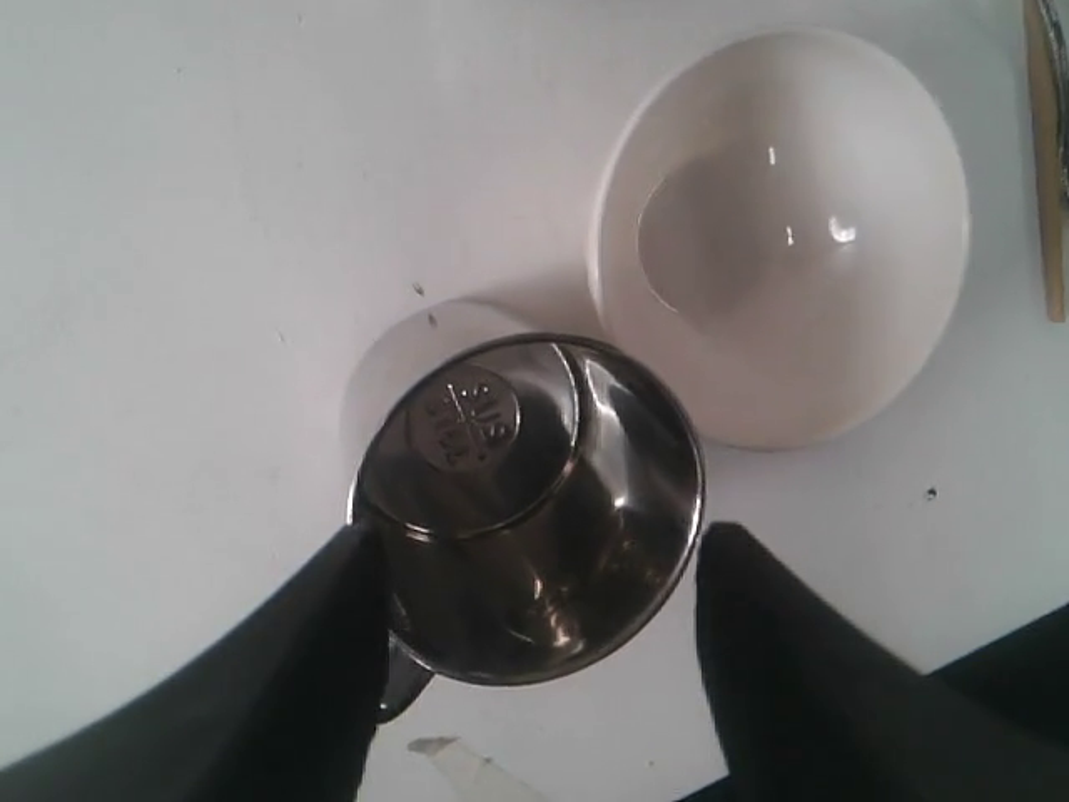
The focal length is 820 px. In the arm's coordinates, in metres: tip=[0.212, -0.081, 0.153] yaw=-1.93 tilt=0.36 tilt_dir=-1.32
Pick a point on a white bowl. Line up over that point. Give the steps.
White bowl: at (780, 238)
Where the gripper would land: (407, 402)
Offset right in the image ≈ 0.124 m
Offset up in the image ≈ 0.049 m
Image right, in the arm's axes = (cos(yaw), sin(yaw)) = (cos(-1.93), sin(-1.93)) = (-0.352, -0.936)
Image up, in the arm's axes = (-sin(yaw), cos(yaw)) = (0.936, -0.352)
Move = offset right * image right + offset up * image up = 0.124 * (-0.352, -0.936) + 0.049 * (0.936, -0.352) = (0.002, -0.133) m
Goal = tip + move = (0.212, -0.081) + (0.002, -0.133) = (0.214, -0.214) m
Distance to move = sqrt(0.002^2 + (-0.133)^2) = 0.133 m
Lined up before the move (within 0.02 m)? 0.133 >= 0.02, so no
